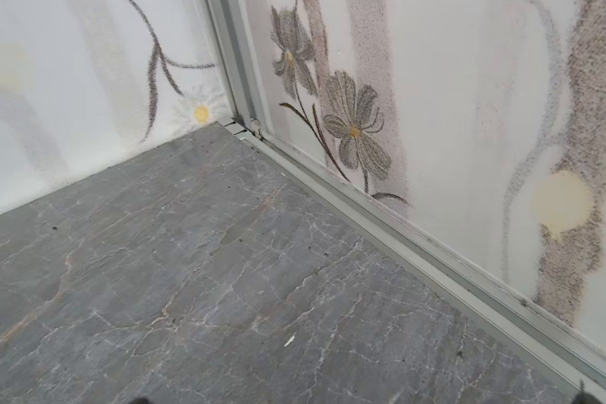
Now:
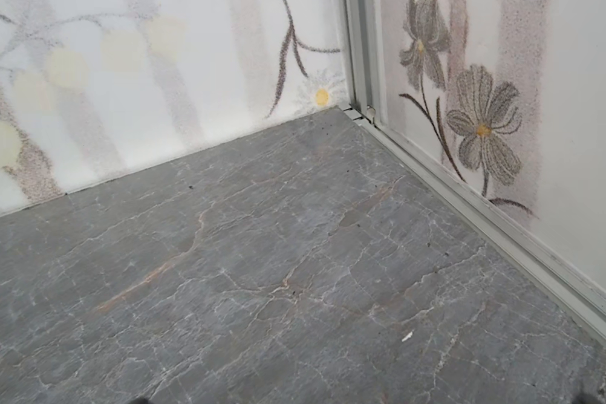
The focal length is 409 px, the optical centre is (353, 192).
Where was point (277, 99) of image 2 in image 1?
[152, 121]
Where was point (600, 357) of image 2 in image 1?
[459, 322]
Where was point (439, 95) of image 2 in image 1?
[313, 102]
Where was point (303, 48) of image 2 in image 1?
[173, 66]
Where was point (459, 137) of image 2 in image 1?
[337, 140]
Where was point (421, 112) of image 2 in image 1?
[301, 119]
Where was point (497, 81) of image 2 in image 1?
[358, 84]
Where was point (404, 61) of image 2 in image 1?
[278, 71]
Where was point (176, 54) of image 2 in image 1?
[23, 85]
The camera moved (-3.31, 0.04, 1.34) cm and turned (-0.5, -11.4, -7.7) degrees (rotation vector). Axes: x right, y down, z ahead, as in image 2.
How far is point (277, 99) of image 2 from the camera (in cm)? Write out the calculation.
Match in image 1: (152, 121)
Lens distortion: small, but non-square pixels can throw off triangulation
Estimated depth ≈ 52.2 cm
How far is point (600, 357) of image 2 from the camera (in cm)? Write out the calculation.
Match in image 1: (459, 322)
Lens distortion: small, but non-square pixels can throw off triangulation
Estimated depth ≈ 23.1 cm
